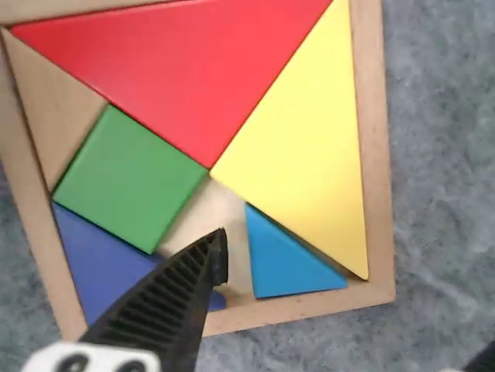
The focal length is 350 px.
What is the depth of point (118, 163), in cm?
12.0
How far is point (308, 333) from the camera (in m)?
0.143
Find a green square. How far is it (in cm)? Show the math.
Pixel: (128, 178)
Opposite edges: (80, 151), (177, 214)
Apparent span = √((177 − 80)² + (214 − 151)²) = 116 px
Real span ≈ 3.9 cm
Depth = focal length × real span / apparent span = 350 × 3.9 / 116 = 11.8 cm
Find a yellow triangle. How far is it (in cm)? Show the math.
Pixel: (309, 155)
Opposite edges: (226, 148), (359, 139)
Apparent span = √((359 − 226)² + (148 − 139)²) = 133 px
Real span ≈ 4.7 cm
Depth = focal length × real span / apparent span = 350 × 4.7 / 133 = 12.4 cm
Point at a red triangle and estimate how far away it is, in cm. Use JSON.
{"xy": [186, 77], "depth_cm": 11.7}
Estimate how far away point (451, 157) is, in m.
0.131
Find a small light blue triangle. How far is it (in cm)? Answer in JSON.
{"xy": [282, 264], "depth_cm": 12.9}
